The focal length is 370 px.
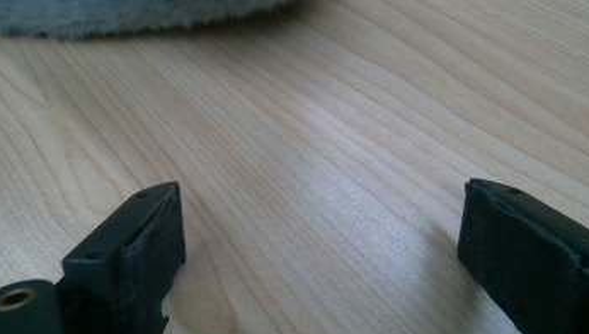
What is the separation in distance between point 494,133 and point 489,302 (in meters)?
0.056

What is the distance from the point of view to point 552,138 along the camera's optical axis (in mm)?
123

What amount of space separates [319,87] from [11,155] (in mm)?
104

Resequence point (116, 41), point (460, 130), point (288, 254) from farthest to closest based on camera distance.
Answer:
point (116, 41) > point (460, 130) > point (288, 254)

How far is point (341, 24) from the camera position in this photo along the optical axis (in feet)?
0.494

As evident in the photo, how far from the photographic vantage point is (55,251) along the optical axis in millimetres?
101

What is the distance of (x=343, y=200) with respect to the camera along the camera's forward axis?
111 millimetres

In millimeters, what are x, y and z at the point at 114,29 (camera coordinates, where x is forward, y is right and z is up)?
(144, -70, 54)

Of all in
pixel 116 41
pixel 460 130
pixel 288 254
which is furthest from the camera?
pixel 116 41

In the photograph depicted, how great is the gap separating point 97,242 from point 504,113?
0.421 feet

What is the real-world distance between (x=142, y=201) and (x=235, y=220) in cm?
3.6

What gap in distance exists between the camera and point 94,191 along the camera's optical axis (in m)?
0.111

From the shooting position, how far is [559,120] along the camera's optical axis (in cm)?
12.7

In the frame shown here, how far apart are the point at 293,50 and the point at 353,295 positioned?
3.64 inches

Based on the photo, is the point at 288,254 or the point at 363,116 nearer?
the point at 288,254

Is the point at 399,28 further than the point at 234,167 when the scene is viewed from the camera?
Yes

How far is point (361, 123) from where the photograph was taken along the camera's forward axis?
125 mm

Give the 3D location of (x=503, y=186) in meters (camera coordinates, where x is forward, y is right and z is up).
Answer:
(0.084, 0.047, -0.004)

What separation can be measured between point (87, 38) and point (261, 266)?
0.380 ft

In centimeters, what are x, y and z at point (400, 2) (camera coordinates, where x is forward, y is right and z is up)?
(15.8, 4.5, 6.9)

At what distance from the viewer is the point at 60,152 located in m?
0.118

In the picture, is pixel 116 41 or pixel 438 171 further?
pixel 116 41

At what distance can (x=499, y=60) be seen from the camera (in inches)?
5.56
